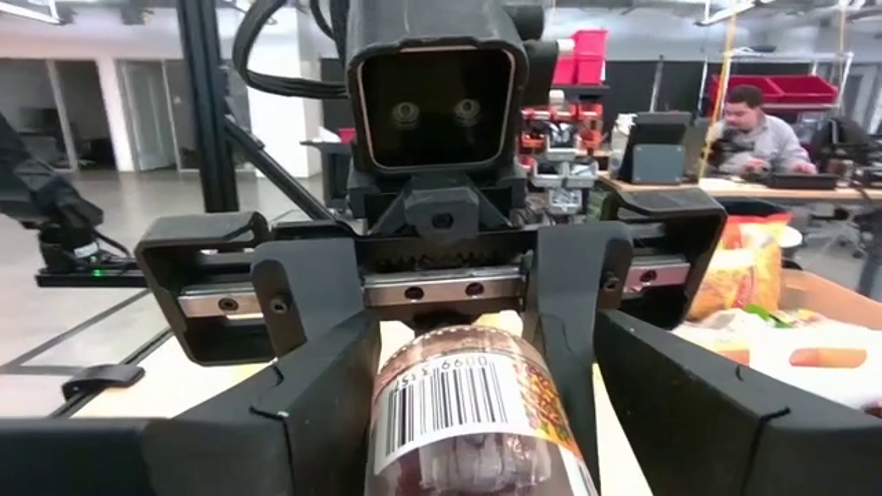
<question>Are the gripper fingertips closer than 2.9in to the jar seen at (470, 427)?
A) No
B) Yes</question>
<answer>B</answer>
